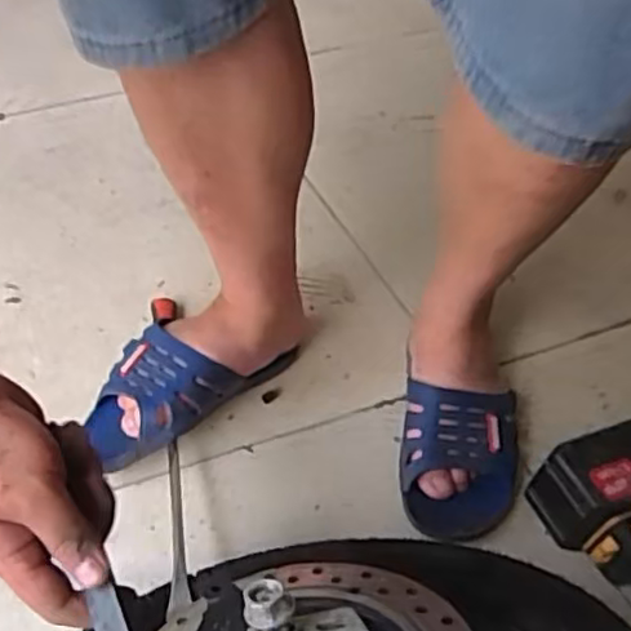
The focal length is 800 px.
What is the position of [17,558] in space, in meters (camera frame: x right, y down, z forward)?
(-0.147, 0.119, 0.367)

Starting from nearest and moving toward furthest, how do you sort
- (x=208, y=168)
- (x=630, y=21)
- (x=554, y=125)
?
(x=630, y=21) < (x=554, y=125) < (x=208, y=168)

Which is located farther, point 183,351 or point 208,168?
point 183,351

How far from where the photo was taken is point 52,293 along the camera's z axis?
83.1 centimetres

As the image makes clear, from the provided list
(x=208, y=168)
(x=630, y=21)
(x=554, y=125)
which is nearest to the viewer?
(x=630, y=21)

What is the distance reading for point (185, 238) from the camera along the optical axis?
904mm

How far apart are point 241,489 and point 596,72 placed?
0.43 m

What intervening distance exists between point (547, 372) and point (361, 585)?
431 millimetres

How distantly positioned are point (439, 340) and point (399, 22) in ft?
2.74

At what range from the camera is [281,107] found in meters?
0.56

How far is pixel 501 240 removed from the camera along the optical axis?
2.010 feet

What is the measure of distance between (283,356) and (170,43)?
37.3 cm

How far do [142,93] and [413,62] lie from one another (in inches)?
37.43

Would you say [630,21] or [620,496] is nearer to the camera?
[630,21]

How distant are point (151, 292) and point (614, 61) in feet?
1.76

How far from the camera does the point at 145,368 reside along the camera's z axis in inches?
27.49

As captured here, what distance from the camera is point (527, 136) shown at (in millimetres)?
470

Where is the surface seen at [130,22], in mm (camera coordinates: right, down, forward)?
(-103, -157, 455)

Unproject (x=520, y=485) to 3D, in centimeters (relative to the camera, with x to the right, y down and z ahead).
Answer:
(18.0, 15.4, 72.8)

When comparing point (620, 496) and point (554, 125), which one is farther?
point (620, 496)

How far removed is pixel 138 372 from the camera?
0.70 metres

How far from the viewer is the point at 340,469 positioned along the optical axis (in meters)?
0.73

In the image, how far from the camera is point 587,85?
0.43 m
